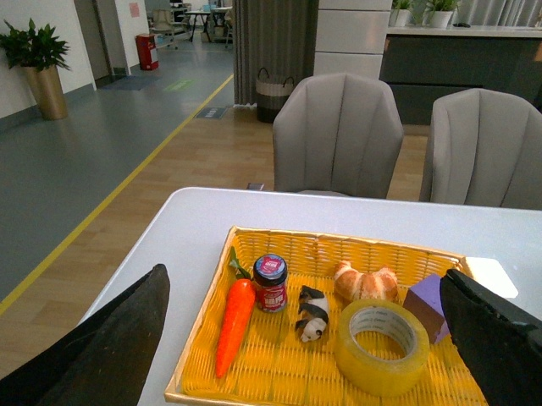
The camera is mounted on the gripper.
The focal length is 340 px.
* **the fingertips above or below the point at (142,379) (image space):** above
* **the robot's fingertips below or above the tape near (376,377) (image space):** above
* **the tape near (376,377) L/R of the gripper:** right
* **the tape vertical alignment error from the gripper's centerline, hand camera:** down 287 mm
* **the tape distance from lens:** 379 mm
